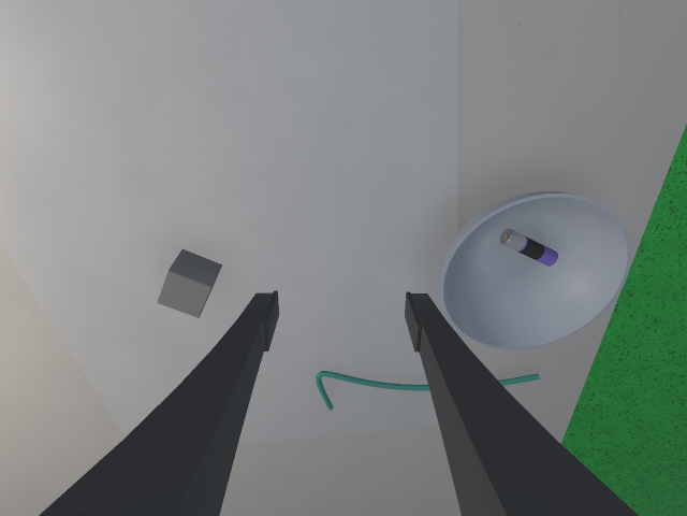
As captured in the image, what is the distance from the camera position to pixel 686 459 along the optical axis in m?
1.577

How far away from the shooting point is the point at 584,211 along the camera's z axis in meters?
0.316

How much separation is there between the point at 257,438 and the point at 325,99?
395mm

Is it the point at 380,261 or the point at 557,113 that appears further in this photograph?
the point at 380,261

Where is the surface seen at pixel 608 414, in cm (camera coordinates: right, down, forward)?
(92.6, 54.6, 143.7)

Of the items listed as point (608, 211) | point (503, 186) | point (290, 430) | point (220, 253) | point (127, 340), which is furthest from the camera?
point (290, 430)

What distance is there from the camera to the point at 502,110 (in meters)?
0.305

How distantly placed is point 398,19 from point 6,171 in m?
0.319

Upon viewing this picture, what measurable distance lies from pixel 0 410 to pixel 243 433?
273 mm

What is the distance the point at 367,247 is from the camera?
362 mm

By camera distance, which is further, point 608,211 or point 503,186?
point 503,186

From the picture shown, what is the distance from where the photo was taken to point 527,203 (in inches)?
12.91

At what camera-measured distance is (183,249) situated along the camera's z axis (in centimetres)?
35.8

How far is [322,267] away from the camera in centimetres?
37.2

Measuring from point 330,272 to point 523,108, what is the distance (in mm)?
204

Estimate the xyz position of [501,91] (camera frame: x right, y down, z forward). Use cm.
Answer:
(11.5, -12.1, 29.9)

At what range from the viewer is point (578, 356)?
43.4 cm
